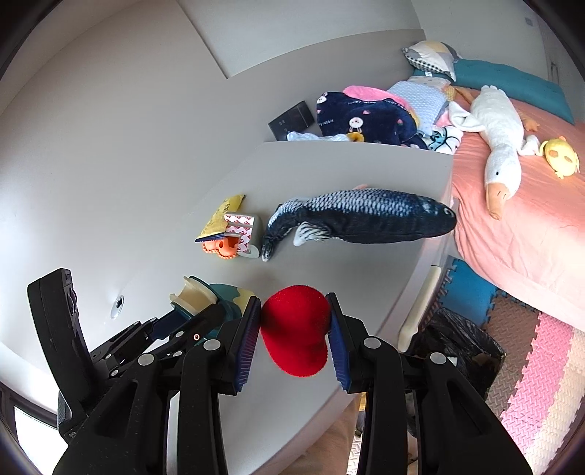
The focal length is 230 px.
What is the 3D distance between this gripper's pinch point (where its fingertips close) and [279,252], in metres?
0.172

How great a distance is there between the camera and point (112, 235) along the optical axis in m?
0.391

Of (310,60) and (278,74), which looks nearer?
(278,74)

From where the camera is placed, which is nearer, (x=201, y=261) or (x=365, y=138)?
(x=201, y=261)

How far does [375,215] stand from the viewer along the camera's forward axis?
202mm

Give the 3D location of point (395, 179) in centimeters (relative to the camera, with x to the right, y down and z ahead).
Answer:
(14.9, -9.6, 29.3)

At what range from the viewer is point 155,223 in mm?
464

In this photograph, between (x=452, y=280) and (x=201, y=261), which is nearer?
(x=201, y=261)

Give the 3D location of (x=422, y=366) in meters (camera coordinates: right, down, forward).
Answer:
(0.048, 0.045, 0.064)

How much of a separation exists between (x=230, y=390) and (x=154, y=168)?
1.683 ft

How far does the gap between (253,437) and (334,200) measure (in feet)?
0.844

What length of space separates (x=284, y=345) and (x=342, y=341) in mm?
37

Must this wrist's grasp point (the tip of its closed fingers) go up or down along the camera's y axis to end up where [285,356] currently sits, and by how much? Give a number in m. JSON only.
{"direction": "down", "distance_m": 0.021}

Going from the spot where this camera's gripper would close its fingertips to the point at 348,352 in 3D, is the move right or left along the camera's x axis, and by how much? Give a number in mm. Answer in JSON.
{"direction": "right", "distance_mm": 20}

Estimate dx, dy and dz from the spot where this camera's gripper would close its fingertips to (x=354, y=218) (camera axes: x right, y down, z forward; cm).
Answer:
(5.9, -6.2, 7.9)

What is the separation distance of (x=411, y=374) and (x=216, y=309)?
0.504 feet

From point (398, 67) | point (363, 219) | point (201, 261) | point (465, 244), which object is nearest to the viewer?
point (363, 219)

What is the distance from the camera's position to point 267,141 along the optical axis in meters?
0.606

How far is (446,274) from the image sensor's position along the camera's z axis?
85.0 cm

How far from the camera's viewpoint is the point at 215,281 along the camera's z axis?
315 mm

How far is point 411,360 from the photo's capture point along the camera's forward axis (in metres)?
0.070

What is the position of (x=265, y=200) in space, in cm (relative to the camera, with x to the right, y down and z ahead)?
(-4.7, -8.0, 39.0)

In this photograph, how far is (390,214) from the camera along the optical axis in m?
0.198

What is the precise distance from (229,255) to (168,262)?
7.56 inches

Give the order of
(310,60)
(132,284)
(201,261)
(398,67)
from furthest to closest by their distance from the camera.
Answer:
(398,67)
(310,60)
(132,284)
(201,261)

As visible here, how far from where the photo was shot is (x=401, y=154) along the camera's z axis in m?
0.322

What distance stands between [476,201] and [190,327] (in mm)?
785
